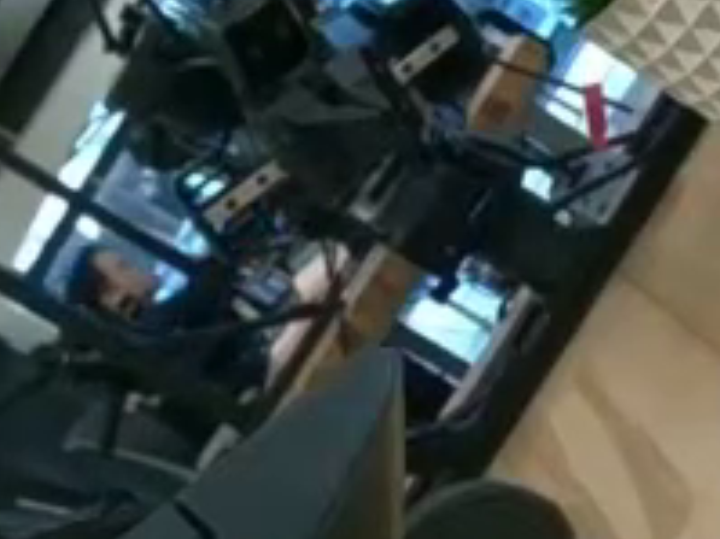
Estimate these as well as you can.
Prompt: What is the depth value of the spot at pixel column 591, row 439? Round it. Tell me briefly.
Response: Estimated at 65 cm.

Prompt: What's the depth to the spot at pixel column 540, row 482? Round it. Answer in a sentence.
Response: It's about 68 cm away.

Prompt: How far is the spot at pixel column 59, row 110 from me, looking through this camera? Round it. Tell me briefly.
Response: Close to 403 cm.

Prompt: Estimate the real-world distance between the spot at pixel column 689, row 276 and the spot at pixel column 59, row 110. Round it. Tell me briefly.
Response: 363 cm or so.

